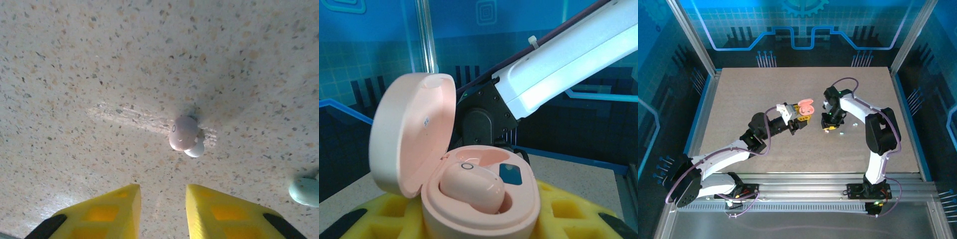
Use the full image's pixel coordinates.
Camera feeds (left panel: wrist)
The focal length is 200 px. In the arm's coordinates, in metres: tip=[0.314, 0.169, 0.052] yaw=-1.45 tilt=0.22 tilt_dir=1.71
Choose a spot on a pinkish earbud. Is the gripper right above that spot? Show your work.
Pinkish earbud: at (183, 132)
Where the gripper would land: (176, 145)
Gap right in the image ≈ 0.005 m
Gap up in the image ≈ 0.017 m
Image right, in the arm's axes = (cos(yaw), sin(yaw)) = (cos(-1.45), sin(-1.45)) = (0.121, -0.993)
Image up, in the arm's axes = (-sin(yaw), cos(yaw)) = (0.993, 0.121)
Move = gap right × image right + gap up × image up = 0.005 × (0.121, -0.993) + 0.017 × (0.993, 0.121) = (0.017, -0.003) m
New position = tip + move = (0.314, 0.169) + (0.017, -0.003) = (0.331, 0.166) m
Distance to move = √(0.017² + (-0.003)²) = 0.017 m
Lined up (within 0.02 m)? 0.017 < 0.02, so yes
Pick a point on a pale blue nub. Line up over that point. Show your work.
Pale blue nub: at (305, 191)
Where the gripper would land: (176, 145)
Gap right in the image ≈ 0.077 m
Gap up in the image ≈ -0.015 m
Image right, in the arm's axes = (cos(yaw), sin(yaw)) = (cos(-1.45), sin(-1.45)) = (0.121, -0.993)
Image up, in the arm's axes = (-sin(yaw), cos(yaw)) = (0.993, 0.121)
Move = gap right × image right + gap up × image up = 0.077 × (0.121, -0.993) + (-0.015) × (0.993, 0.121) = (-0.006, -0.078) m
New position = tip + move = (0.314, 0.169) + (-0.006, -0.078) = (0.308, 0.091) m
Distance to move = √((-0.006)² + (-0.078)²) = 0.078 m
Lined up before the move (within 0.02 m)? 0.078 ≥ 0.02, so no
